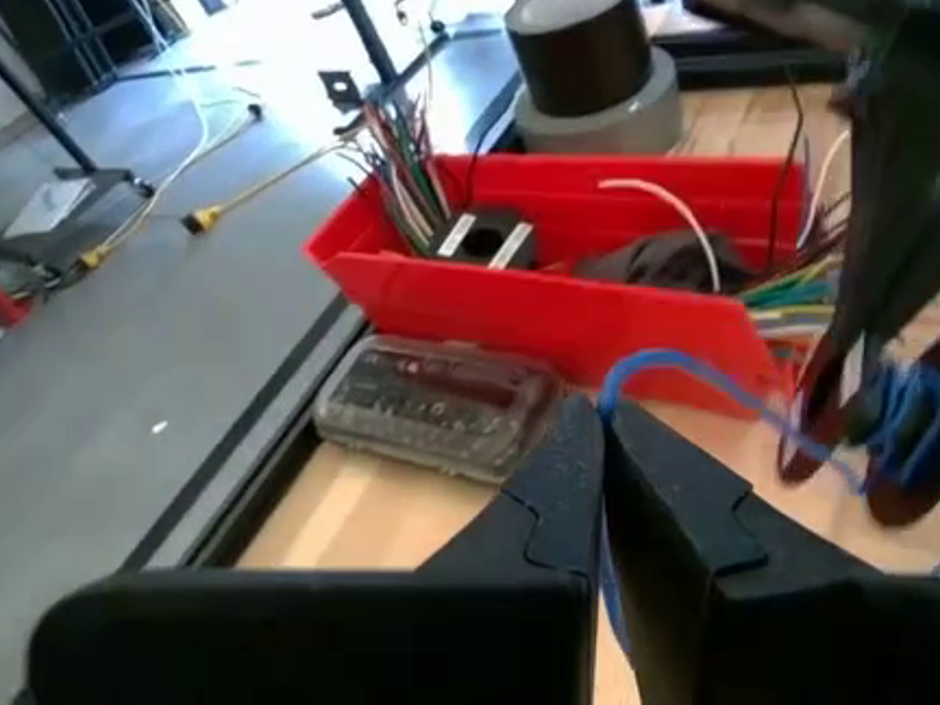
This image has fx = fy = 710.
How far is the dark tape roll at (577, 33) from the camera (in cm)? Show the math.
Physical span ≈ 9.6 cm
Opposite edges: (521, 65), (643, 24)
Span in pixels = √((643 - 521)² + (65 - 24)²) = 129 px
Depth = focal length × physical span / span in pixels = 710 × 9.6 / 129 = 52.8 cm
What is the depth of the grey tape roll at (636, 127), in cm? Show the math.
Physical span ≈ 12.8 cm
Opposite edges: (524, 142), (678, 94)
Span in pixels = √((678 - 524)² + (142 - 94)²) = 161 px
Depth = focal length × physical span / span in pixels = 710 × 12.8 / 161 = 56.4 cm
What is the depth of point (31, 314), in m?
2.531
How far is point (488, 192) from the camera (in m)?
0.463
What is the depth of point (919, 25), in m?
0.180
